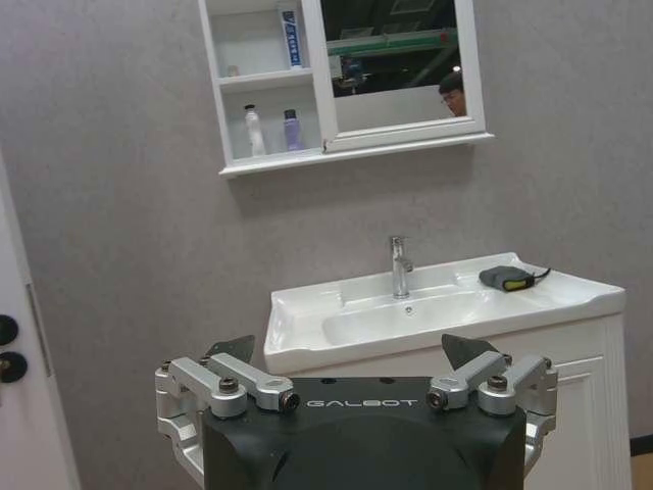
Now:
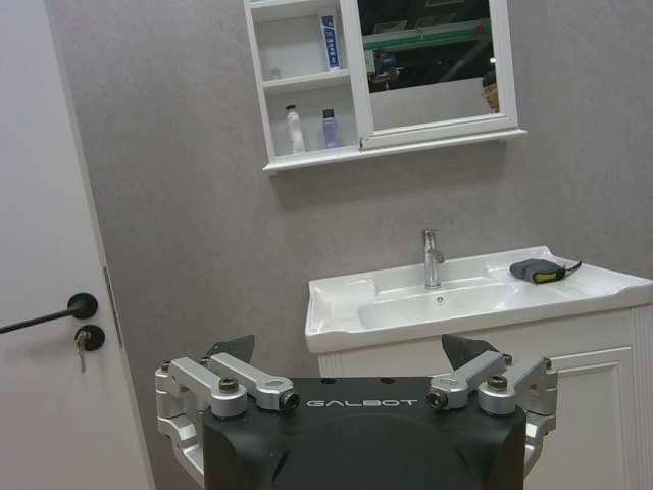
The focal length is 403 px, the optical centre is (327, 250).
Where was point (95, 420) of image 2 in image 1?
[13, 463]
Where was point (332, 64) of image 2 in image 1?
[293, 62]
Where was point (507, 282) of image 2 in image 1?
[477, 290]
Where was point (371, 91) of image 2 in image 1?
[337, 94]
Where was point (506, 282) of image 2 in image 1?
[476, 290]
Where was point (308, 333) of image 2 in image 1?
[268, 351]
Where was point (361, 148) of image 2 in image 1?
[325, 151]
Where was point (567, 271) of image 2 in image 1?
[537, 278]
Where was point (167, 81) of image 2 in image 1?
[113, 76]
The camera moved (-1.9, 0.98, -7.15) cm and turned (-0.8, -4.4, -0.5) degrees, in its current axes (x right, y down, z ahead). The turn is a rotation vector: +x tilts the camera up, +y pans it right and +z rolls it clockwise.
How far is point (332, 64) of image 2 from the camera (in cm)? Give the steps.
In image 1: (293, 62)
Lens distortion: small
With the camera's turn undone = (293, 62) rotated by (0.8, 4.4, 0.5) degrees = (326, 56)
Shift in y = 56 - 64 = -8 px, too small to triangulate
Depth ≈ 121.3 cm
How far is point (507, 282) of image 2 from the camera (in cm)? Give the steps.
In image 1: (477, 290)
Lens distortion: small
With the camera's turn undone = (477, 290) rotated by (0.8, 4.4, 0.5) degrees = (513, 287)
Shift in x = 513 - 507 = 6 px, too small to triangulate
Depth ≈ 123.2 cm
